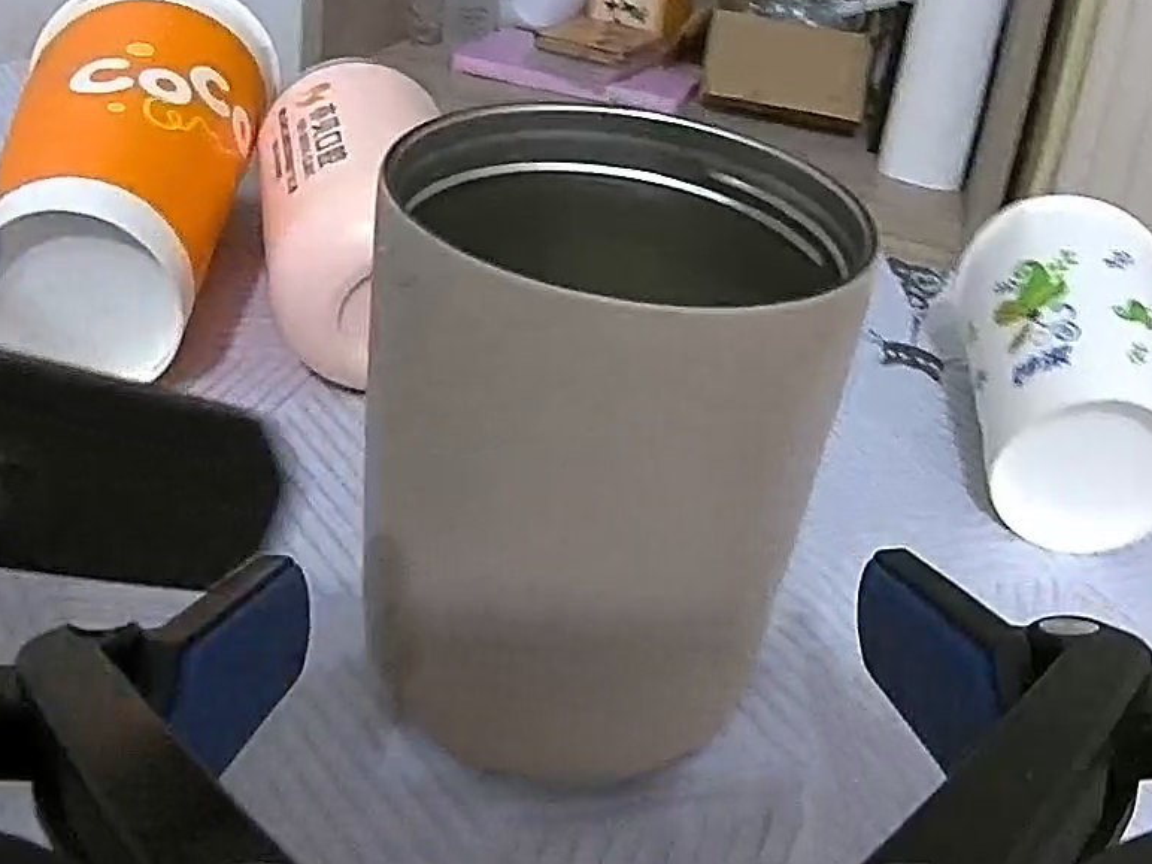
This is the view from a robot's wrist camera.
If the orange cup at (148, 87) is pushed straight away from the white floral cup at (1060, 290), which way does the orange cup at (148, 87) slide in the image, right or left?
left
Someone says the orange cup at (148, 87) is nearer to the camera than the brown cup at (621, 309). Are they right?
no
If y grows downward from the top of the photo, does the brown cup at (621, 309) have a bigger y than the orange cup at (148, 87)?
yes
If this photo were printed on thin paper and viewed through the back against a light, would the white floral cup at (1060, 290) appear to the left or right of the brown cup at (621, 309)?
left
In pixel coordinates with the origin at the top-left and y increasing downward, which has the smaller y value: the orange cup at (148, 87) or the brown cup at (621, 309)?
the orange cup
If the box drawn around the brown cup at (621, 309) is expanded until it covers the orange cup at (148, 87) too, which vertical edge of the box stays where it was, the left or right one?
right
